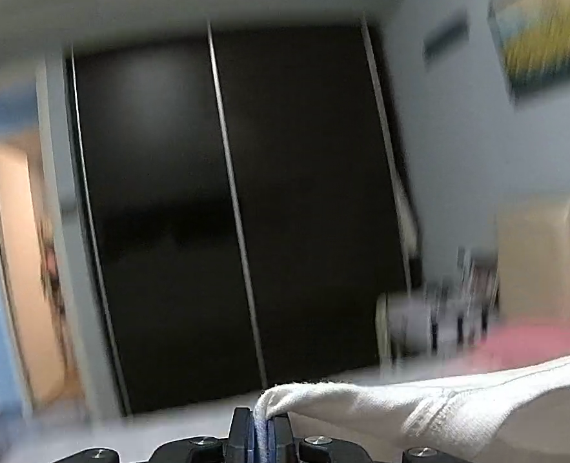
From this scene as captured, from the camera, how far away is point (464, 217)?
85.48 inches

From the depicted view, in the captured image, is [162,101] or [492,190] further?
[162,101]

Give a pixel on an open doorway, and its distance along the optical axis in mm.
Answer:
(2,261), 3210 mm

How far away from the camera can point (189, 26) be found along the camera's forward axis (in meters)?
2.40

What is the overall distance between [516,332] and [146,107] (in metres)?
1.96

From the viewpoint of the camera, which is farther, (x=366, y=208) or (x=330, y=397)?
(x=366, y=208)

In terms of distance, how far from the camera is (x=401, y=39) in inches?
95.83

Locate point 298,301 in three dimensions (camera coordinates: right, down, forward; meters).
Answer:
(0.071, 0.359, 2.473)

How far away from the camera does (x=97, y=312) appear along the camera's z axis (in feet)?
7.43

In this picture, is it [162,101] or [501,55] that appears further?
[162,101]

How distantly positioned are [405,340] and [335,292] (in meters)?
0.58

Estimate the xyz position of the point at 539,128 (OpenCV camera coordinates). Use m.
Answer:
(0.924, -0.404, 1.564)

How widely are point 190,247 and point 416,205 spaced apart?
4.112 feet

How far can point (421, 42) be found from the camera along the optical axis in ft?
7.43

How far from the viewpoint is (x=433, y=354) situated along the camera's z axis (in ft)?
5.85

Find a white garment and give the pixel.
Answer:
(551, 409)

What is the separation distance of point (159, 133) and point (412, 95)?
1.33 m

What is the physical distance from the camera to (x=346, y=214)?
252.4 centimetres

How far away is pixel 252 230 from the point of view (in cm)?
241.7
